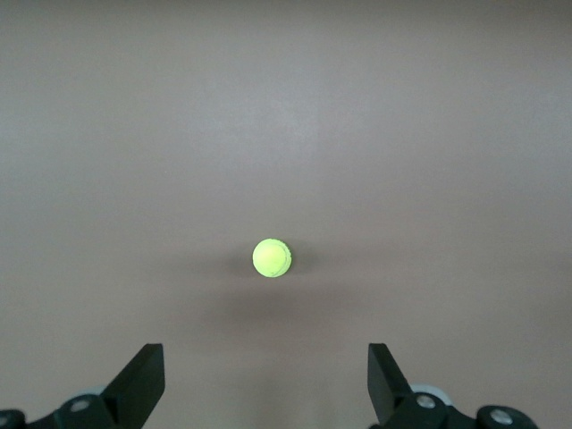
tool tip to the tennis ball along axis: 0.413m
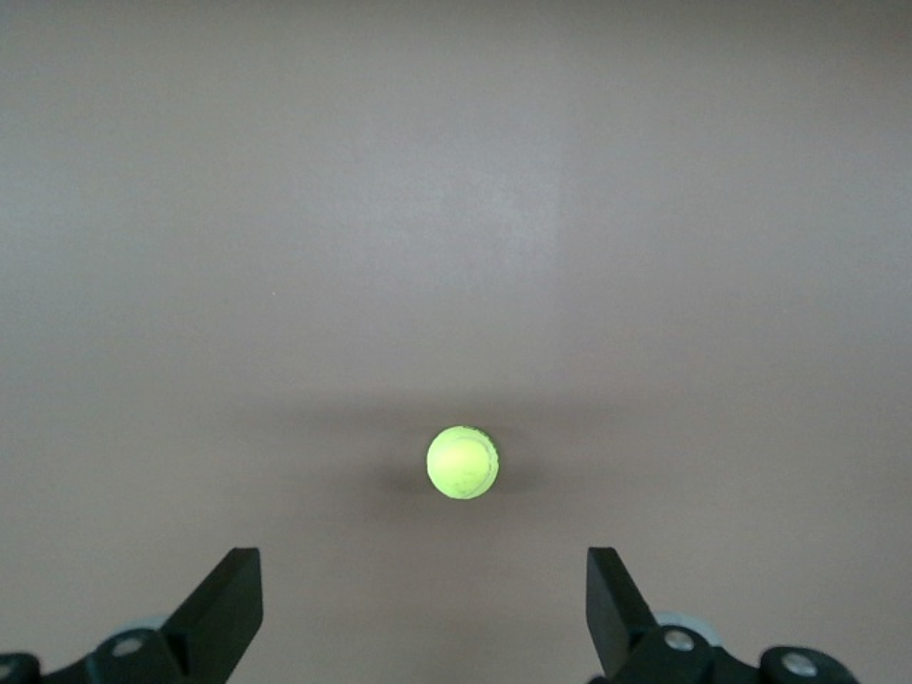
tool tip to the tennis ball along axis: 0.323m
